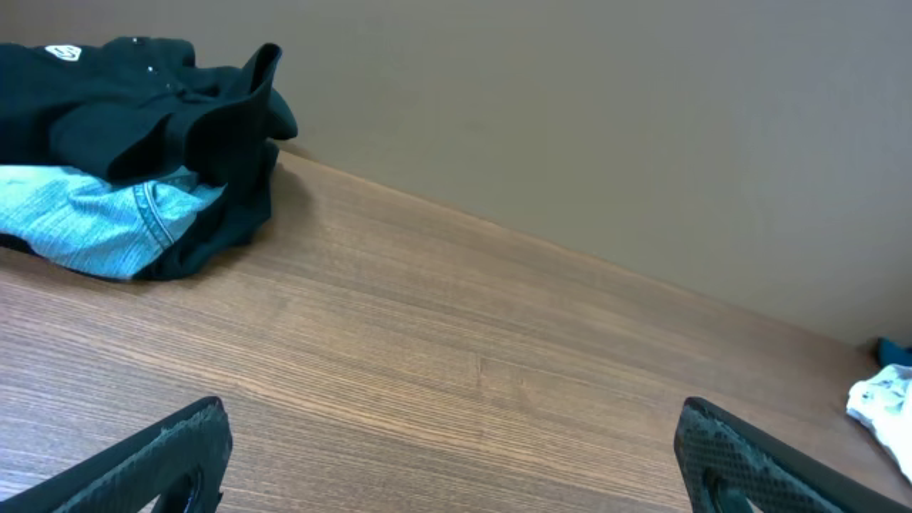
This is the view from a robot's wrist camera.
Q: What would it take, sideways and vertically, for the arm to point at the black fabric at x=124, y=114? Use a full sentence.
A: Before approaching the black fabric at x=124, y=114, the arm must first move 24.0 cm left and 1.9 cm up.
Q: find the forward offset of the black fabric at x=124, y=114 from the fingertips along the gripper's pointing direction
Use a full sentence.
A: Only counting the approach direction, the black fabric at x=124, y=114 is forward of the fingertip plane by 27.0 cm.
